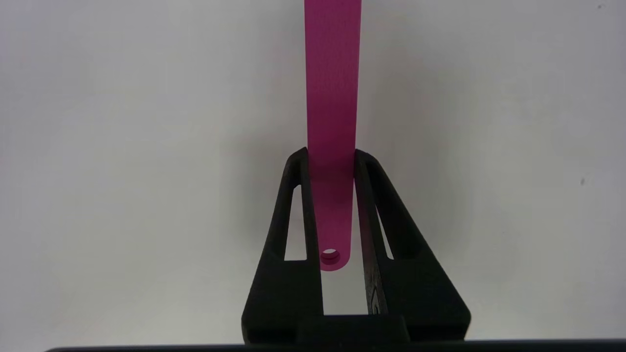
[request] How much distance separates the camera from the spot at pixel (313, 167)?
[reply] 126 millimeters
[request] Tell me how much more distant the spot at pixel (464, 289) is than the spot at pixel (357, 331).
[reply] 103 millimeters
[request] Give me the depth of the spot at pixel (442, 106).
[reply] 162 millimeters
